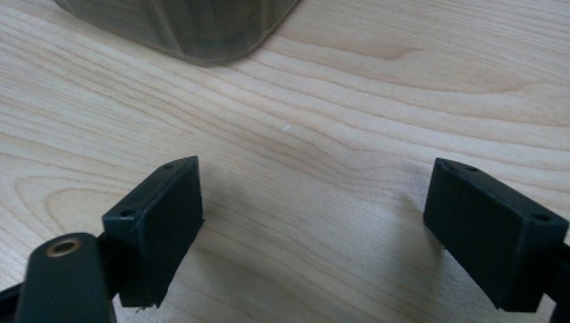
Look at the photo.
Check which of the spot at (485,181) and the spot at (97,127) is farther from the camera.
The spot at (97,127)
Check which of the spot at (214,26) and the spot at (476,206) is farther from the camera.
The spot at (214,26)
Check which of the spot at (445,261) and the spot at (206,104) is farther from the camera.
The spot at (206,104)
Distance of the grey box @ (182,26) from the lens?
11.1 cm
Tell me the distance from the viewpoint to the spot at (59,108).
12.5 cm
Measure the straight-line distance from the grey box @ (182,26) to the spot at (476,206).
11.4 cm
